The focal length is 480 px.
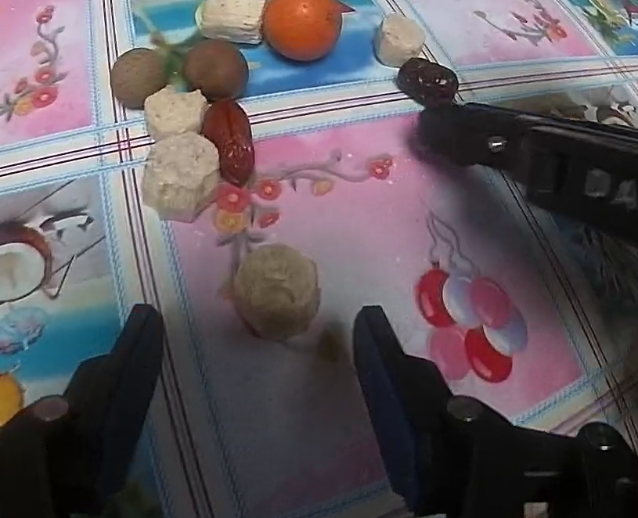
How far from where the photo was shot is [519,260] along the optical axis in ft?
0.57

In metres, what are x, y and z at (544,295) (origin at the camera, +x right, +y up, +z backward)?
(0.085, -0.016, -0.168)

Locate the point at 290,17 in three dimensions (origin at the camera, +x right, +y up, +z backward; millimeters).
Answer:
(-10, 95, -174)

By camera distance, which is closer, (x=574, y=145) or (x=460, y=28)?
(x=574, y=145)

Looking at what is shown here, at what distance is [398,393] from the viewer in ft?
0.30

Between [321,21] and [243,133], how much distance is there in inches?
2.42

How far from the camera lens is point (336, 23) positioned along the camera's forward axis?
0.596 feet

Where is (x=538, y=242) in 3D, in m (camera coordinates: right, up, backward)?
(0.088, 0.004, -0.179)

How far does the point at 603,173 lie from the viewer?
3.30 inches

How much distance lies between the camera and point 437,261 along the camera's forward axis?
0.17 metres

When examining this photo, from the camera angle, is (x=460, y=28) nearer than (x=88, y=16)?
No

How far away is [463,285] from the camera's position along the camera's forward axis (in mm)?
165

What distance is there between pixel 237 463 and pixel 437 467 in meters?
0.07

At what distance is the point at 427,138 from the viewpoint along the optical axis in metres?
0.17

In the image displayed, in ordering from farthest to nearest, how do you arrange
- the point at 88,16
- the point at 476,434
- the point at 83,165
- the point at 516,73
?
the point at 516,73
the point at 88,16
the point at 83,165
the point at 476,434

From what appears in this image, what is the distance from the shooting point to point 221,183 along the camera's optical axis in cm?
16.6

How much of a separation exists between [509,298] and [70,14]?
234mm

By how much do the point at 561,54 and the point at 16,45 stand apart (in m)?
0.30

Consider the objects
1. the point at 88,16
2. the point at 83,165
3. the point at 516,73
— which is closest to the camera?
the point at 83,165

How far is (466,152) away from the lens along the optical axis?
155 mm

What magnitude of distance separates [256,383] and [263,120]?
100mm

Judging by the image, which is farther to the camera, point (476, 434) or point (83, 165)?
point (83, 165)

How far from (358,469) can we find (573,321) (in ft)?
0.32
